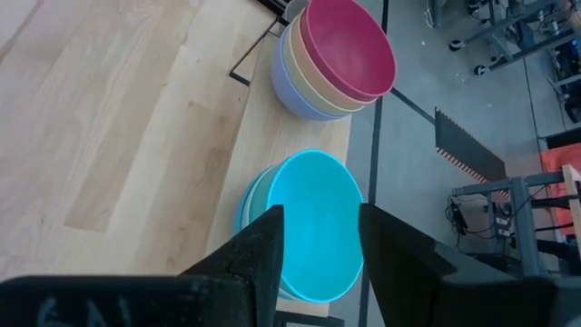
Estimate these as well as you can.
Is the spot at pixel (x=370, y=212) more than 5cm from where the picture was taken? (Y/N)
Y
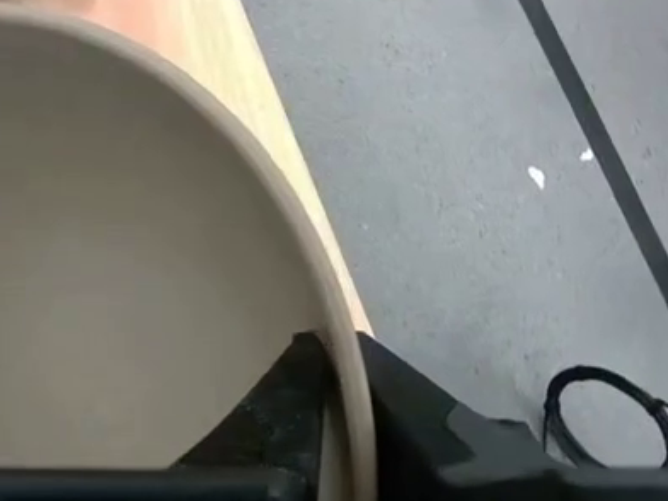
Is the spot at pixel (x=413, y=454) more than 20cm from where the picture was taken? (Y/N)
N
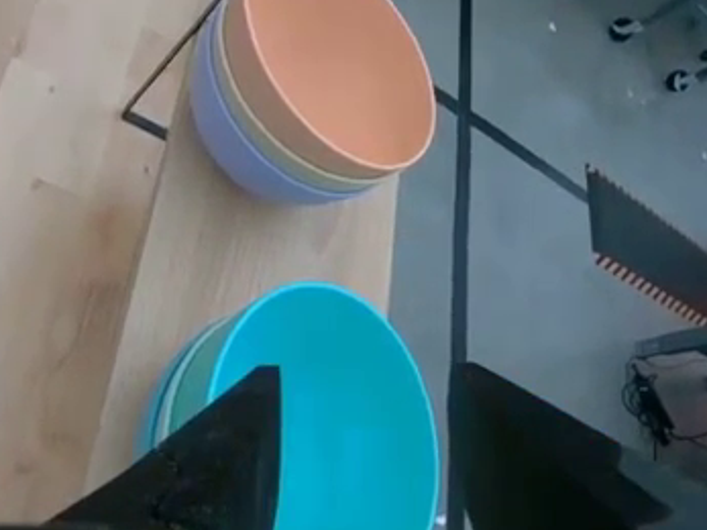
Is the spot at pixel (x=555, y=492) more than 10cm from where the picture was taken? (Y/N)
N
